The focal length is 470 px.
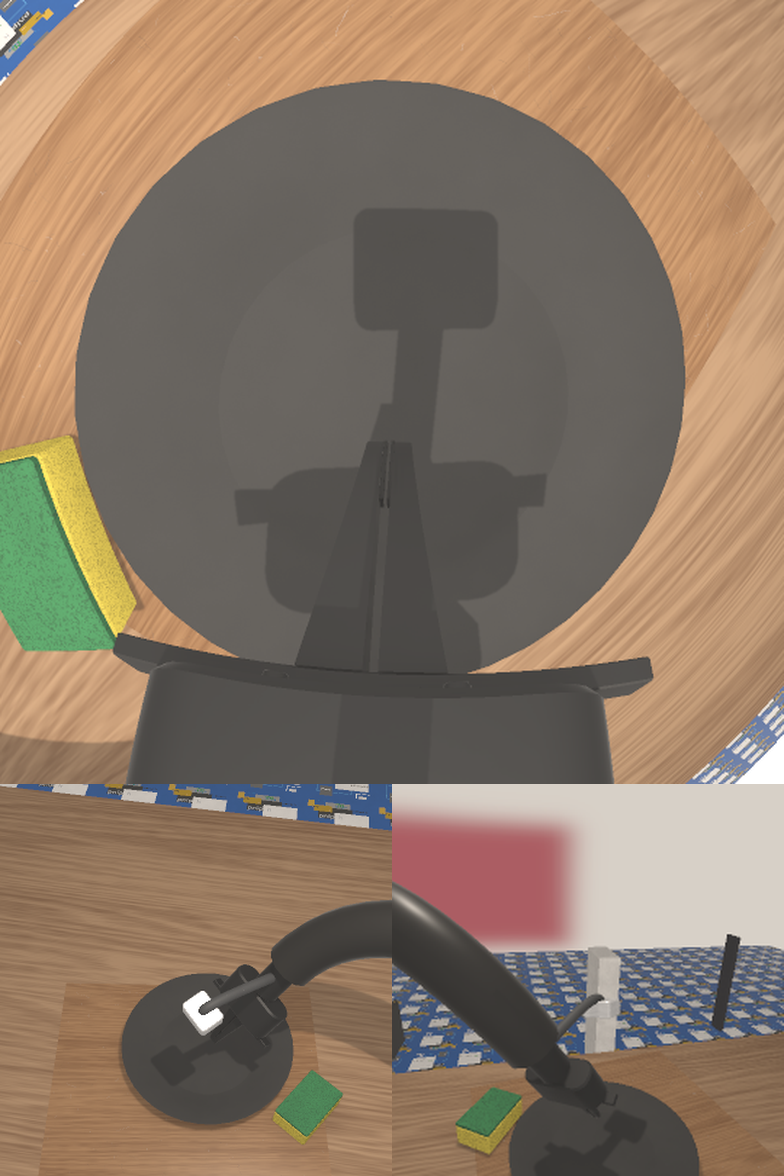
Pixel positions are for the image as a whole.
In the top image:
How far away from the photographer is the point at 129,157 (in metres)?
0.162

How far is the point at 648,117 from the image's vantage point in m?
0.193

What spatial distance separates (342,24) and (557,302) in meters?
0.161

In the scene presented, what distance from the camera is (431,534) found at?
0.208 meters

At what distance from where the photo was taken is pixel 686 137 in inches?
7.79

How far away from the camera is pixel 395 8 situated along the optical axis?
0.166 metres

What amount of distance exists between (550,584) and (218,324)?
0.193m

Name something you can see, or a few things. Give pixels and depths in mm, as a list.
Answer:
- sponge [42,546]: 147 mm
- plate [379,328]: 188 mm

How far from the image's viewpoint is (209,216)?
159 mm

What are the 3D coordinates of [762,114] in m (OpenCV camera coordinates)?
(0.243, -0.187, 0.204)

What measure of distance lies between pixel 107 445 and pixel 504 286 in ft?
0.577

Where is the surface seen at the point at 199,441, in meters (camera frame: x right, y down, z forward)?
(-0.079, 0.020, 0.182)

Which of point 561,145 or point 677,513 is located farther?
point 677,513

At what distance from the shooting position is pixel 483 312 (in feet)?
0.636

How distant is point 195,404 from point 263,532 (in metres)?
0.062

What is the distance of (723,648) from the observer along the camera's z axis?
0.281 m

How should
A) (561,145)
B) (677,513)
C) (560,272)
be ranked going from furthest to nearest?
1. (677,513)
2. (560,272)
3. (561,145)

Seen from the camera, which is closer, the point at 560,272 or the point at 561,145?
the point at 561,145
